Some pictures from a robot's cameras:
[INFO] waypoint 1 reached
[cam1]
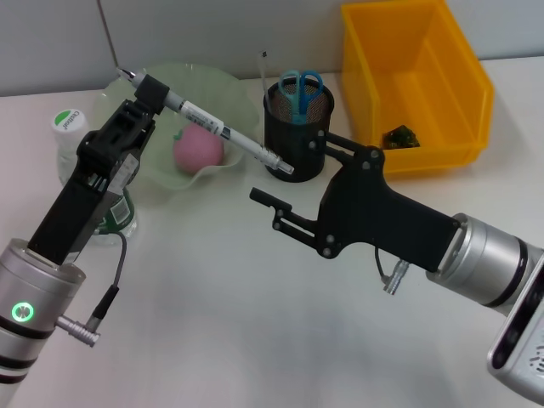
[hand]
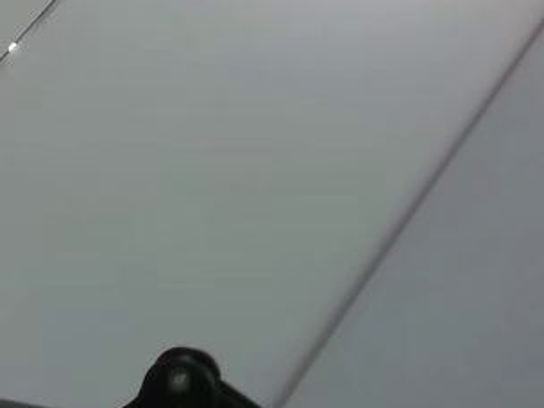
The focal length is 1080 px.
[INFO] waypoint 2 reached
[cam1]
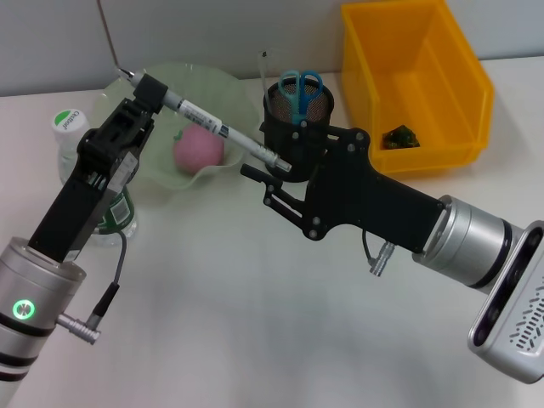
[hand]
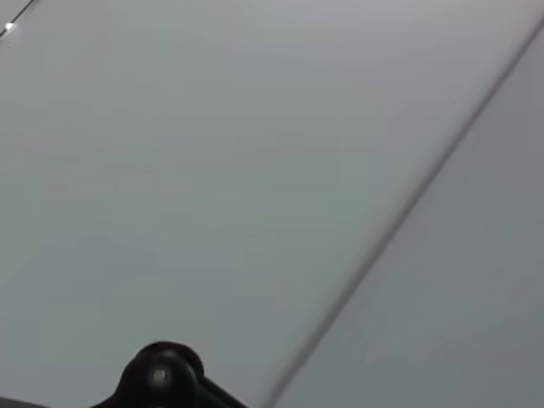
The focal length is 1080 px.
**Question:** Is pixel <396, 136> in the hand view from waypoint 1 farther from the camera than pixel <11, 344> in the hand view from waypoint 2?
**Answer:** Yep.

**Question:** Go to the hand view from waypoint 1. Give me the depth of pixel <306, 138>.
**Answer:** 899 mm.

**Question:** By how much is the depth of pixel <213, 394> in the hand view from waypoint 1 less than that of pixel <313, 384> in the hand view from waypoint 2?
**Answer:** 605 mm.

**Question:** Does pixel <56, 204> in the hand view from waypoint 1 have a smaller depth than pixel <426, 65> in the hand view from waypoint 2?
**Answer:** Yep.

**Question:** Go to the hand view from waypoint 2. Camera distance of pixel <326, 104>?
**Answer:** 892 mm.

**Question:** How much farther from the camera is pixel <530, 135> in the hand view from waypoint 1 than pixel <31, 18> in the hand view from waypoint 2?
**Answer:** 151 mm.

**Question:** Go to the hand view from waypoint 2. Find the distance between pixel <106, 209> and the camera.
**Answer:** 800 mm.

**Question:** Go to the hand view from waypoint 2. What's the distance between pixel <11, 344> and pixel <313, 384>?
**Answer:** 241 mm.

